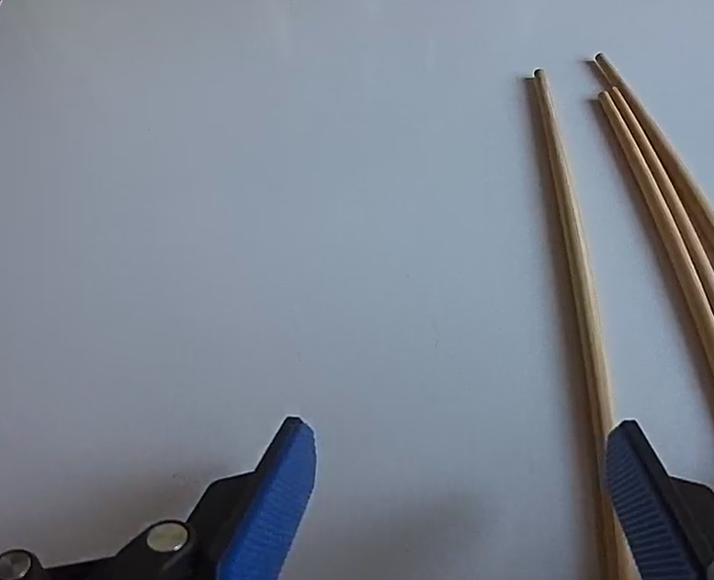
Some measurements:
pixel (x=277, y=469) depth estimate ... 101 millimeters
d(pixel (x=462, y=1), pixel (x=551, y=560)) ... 231 millimeters
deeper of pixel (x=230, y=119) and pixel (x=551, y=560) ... Pixel (x=230, y=119)
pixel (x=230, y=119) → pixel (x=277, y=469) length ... 148 millimeters
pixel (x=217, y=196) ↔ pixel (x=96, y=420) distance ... 85 millimeters
